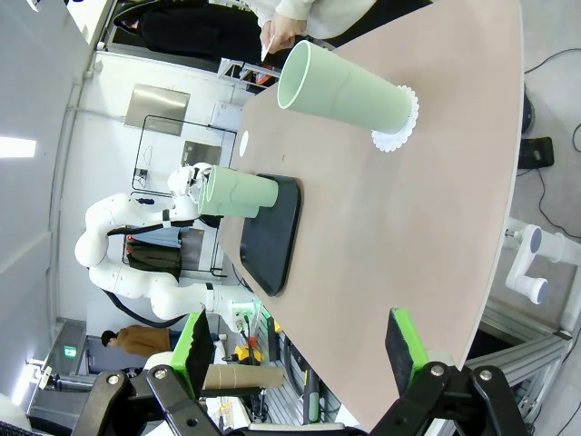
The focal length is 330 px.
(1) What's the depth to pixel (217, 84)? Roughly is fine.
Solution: Approximately 14ft.
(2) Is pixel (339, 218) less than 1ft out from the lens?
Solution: No.
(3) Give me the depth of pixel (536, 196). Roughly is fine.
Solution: Approximately 3ft.
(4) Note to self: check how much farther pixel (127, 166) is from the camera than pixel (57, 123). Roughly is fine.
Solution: Approximately 3ft.
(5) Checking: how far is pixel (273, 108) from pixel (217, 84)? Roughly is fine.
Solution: Approximately 13ft.
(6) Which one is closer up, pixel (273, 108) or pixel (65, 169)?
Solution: Pixel (273, 108).
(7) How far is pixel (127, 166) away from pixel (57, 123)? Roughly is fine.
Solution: Approximately 4ft.
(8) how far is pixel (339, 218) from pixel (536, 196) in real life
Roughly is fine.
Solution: Approximately 3ft.
